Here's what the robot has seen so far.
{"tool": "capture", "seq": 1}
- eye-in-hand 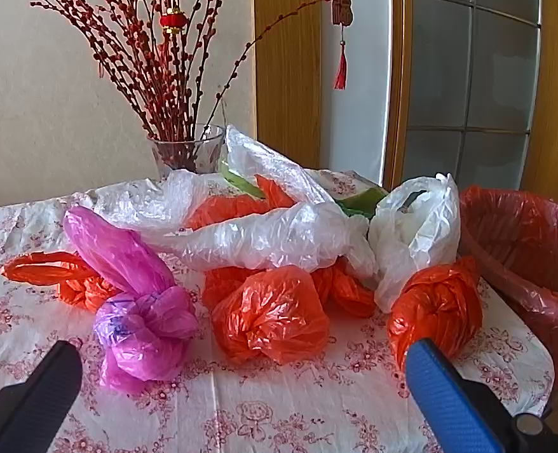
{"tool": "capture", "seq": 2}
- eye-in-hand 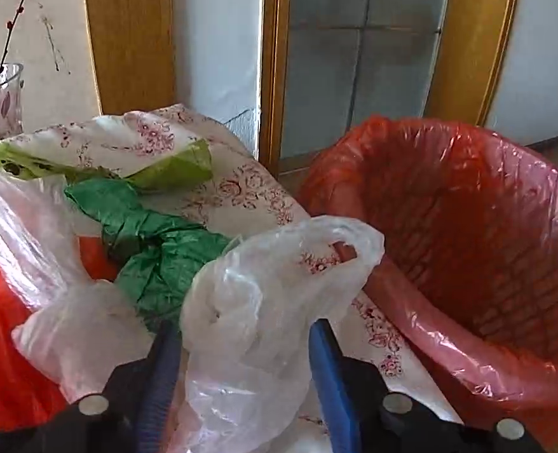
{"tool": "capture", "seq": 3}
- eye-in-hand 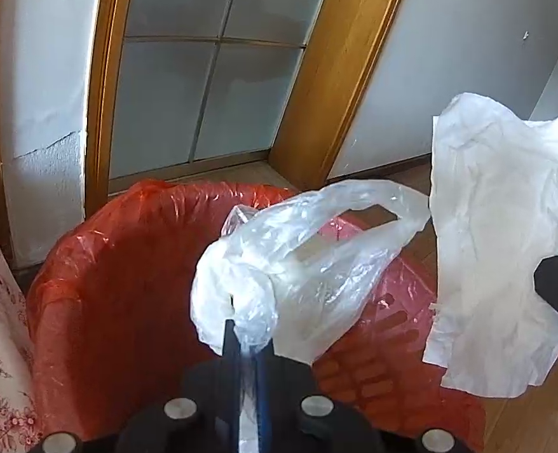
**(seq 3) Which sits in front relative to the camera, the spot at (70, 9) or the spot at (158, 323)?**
The spot at (158, 323).

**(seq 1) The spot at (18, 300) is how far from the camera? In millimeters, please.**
279 millimetres.

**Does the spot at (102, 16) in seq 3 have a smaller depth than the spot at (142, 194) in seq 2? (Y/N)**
N.

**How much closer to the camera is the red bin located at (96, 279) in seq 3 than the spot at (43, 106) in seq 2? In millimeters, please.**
430 millimetres.

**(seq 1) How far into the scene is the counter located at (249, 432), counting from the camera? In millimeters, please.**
194 millimetres.

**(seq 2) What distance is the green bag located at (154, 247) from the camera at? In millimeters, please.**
186 millimetres.

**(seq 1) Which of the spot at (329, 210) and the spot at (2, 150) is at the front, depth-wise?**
The spot at (329, 210).

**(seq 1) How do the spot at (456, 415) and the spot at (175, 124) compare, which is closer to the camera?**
The spot at (456, 415).

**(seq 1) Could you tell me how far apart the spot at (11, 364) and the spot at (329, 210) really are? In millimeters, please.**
245 millimetres.

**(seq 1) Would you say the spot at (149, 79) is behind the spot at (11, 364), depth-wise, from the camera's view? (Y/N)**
Y.

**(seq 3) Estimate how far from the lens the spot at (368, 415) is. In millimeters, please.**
307 millimetres.

